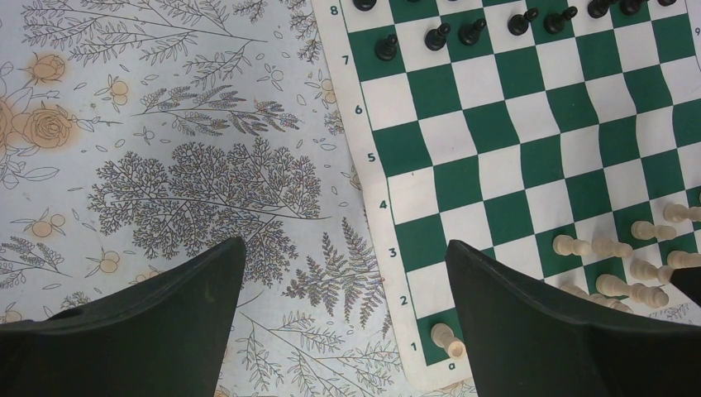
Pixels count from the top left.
If the gripper moves 8 in in the direction it points, is it still short of the board at 524,136, or not? Reply YES or NO.
NO
If the gripper moves 6 in in the direction it points, is it still short of the pawn at 643,231, or not? Reply YES or NO.
NO
How much lateral travel brings the tool tip in line with the board at 524,136?
5.5 in to the right, roughly.
What's the horizontal offset of the pawn at 643,231 from the tool tip in this view?
Around 9.5 in to the right.
